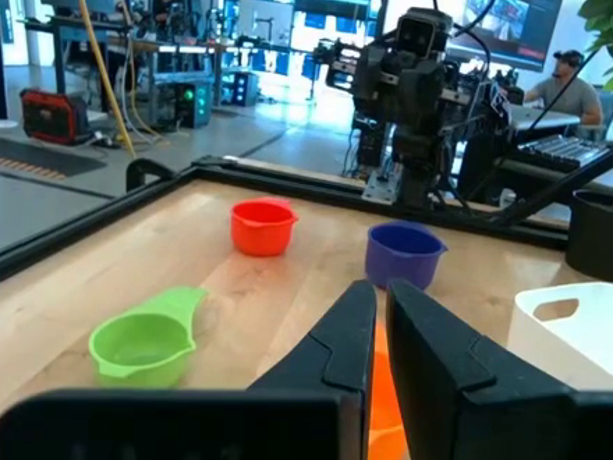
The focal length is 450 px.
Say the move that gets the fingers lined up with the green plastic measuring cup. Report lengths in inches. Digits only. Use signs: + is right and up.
(-6, -5)
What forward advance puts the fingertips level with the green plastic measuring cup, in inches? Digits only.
7
